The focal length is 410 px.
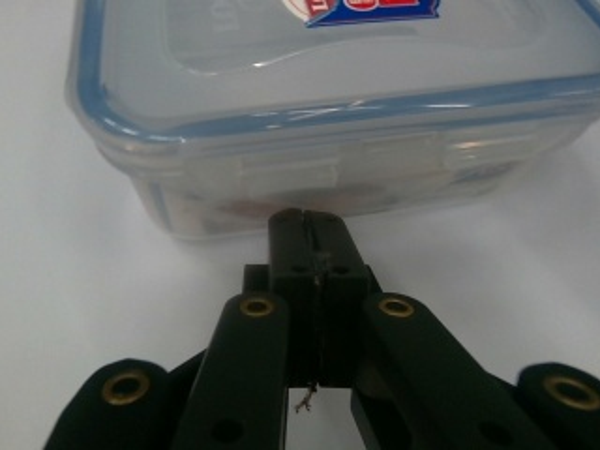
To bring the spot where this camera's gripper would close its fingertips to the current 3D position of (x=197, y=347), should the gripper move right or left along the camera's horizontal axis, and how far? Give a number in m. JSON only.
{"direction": "left", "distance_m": 0.025}

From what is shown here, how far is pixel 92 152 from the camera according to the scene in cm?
13.3

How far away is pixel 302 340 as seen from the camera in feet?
0.259

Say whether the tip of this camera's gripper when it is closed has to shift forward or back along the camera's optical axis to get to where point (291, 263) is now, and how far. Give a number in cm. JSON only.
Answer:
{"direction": "back", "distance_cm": 3.2}

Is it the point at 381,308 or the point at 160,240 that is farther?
the point at 160,240

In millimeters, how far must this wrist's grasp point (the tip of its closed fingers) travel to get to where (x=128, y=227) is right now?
52

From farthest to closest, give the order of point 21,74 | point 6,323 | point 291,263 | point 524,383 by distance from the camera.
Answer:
point 21,74 → point 6,323 → point 291,263 → point 524,383

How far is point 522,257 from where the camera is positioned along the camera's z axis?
130mm

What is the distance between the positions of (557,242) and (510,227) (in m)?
0.014

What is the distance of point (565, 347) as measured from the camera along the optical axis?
4.63 inches

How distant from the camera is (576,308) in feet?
0.405

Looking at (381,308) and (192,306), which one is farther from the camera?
(192,306)

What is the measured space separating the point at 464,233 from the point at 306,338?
0.075 metres

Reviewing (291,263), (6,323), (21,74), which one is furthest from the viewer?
(21,74)

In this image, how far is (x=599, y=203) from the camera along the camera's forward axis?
0.464 feet

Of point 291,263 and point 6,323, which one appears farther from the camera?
point 6,323

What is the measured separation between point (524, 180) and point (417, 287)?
0.056 meters

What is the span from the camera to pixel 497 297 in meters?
0.123

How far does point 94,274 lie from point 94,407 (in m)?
0.072

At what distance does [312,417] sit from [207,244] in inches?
2.03

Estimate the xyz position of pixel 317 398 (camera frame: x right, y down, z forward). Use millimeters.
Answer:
(4, 37, 87)

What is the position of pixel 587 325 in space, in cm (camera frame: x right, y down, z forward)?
(8.0, 2.8, 12.1)

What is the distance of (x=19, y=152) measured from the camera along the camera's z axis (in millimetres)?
130

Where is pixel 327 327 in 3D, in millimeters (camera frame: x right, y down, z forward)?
(5, 19, 79)

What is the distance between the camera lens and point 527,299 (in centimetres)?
12.3

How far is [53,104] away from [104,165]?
3.6 centimetres

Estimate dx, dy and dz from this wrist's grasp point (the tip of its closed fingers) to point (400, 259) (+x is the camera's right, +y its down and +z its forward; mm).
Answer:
(32, 4, 13)
